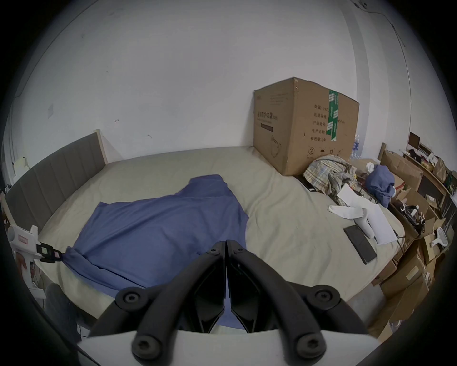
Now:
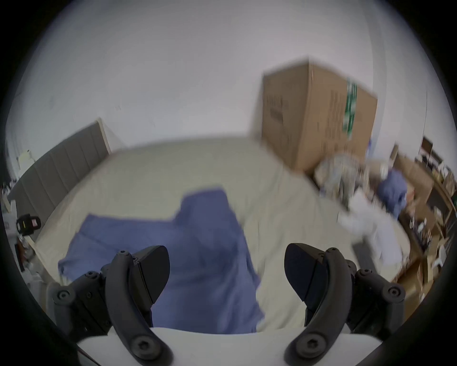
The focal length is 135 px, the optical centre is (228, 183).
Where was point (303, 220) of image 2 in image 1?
[296, 213]
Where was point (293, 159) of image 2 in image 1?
[283, 166]
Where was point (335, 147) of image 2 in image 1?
[321, 150]
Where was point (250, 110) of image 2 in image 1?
[242, 123]
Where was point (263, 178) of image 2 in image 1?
[257, 181]
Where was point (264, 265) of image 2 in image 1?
[265, 250]
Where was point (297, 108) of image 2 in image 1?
[284, 117]
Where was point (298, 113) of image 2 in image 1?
[285, 121]
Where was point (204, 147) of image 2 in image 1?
[200, 158]
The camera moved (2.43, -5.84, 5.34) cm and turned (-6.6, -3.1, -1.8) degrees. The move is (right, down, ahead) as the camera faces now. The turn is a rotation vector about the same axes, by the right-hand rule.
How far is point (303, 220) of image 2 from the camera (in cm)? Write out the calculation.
In image 1: (296, 213)
Lens distortion: too large to triangulate
Depth ≈ 40.3 cm
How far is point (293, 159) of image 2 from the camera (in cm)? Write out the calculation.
In image 1: (283, 166)
Lens distortion: too large to triangulate
Depth ≈ 56.3 cm
